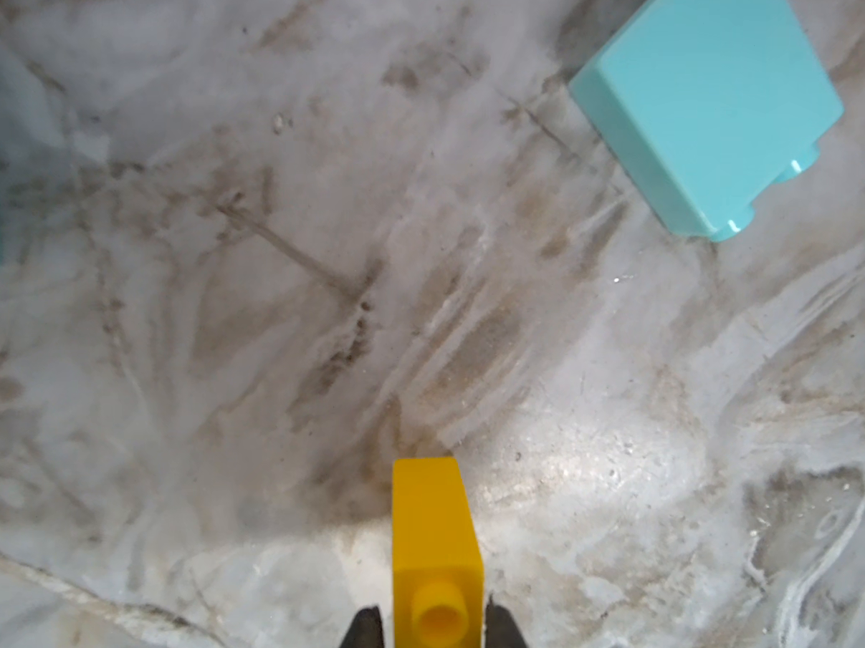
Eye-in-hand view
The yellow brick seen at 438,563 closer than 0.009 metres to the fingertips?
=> No.
